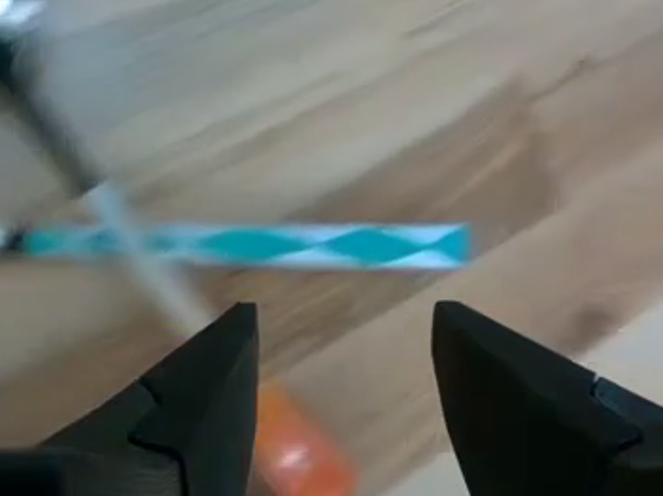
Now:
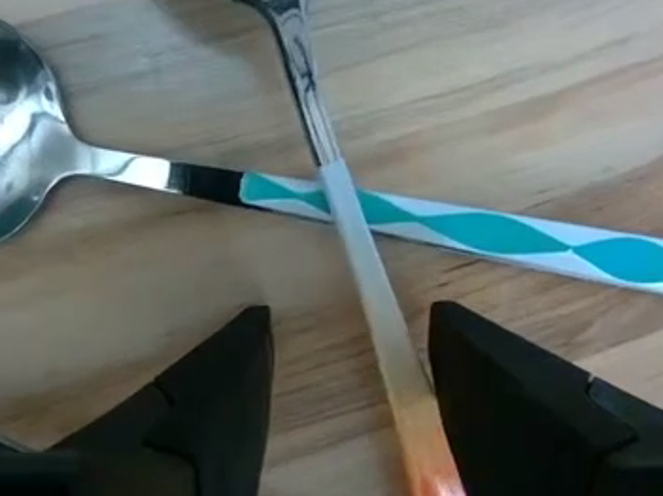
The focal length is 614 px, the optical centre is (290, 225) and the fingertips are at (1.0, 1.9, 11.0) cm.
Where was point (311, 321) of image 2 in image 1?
[114, 340]
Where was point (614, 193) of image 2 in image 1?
[350, 194]
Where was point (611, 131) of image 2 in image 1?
[338, 146]
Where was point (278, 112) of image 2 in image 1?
[49, 172]
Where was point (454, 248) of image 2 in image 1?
[223, 261]
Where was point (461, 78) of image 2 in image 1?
[206, 121]
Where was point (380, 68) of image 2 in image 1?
[135, 125]
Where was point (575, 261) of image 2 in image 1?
[325, 255]
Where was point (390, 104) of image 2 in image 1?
[148, 152]
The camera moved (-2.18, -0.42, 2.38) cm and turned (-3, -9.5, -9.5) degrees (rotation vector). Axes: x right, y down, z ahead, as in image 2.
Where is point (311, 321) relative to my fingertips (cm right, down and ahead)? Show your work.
Match in image 1: (114, 340)
Lens distortion: small
With the camera's turn undone = (114, 340) rotated by (3, 9.5, 9.5) degrees = (207, 283)
Shift in x = 207 − 311 = -104 px
Pixels from centre = 207 − 290 = -83 px
Depth = (focal length × move right − pixels from centre × move ahead) / shift = (614 × (-2.18) − (-83) × 2.38) / (-104) = (-1338.52 − (-197.54)) / (-104) = -1140.98 / (-104) = 11.0 cm
Right of the camera = (x − centre x) × depth / focal length = (311 − 290) × 11.0 / 614 = 0.4 cm
Down from the camera = (y − centre y) × depth / focal length = (321 − 225) × 11.0 / 614 = 1.7 cm
Offset = (right, down, depth) − fingertips = (0.4, 1.7, 11.0) − (1.0, 1.9, 11.0) = (-0.6, -0.2, 0.0) cm
Between the fingers? yes
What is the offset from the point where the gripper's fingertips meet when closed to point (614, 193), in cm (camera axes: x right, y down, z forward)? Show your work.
Match in image 1: (350, 194)
Lens distortion: small
With the camera's turn undone = (350, 194) rotated by (3, 9.5, 9.5) degrees = (463, 180)
Shift in x = 463 − 614 = -151 px
Pixels from centre = 463 − 290 = 173 px
Depth = (focal length × move right − pixels from centre × move ahead) / shift = (614 × (-2.18) − 173 × 2.38) / (-151) = (-1338.52 − 411.74) / (-151) = -1750.26 / (-151) = 11.6 cm
Right of the camera = (x − centre x) × depth / focal length = (614 − 290) × 11.6 / 614 = 6.1 cm
Down from the camera = (y − centre y) × depth / focal length = (193 − 225) × 11.6 / 614 = -0.6 cm
Offset = (right, down, depth) − fingertips = (6.1, -0.6, 11.6) − (1.0, 1.9, 11.0) = (5.1, -2.5, 0.6) cm
Between the fingers? no
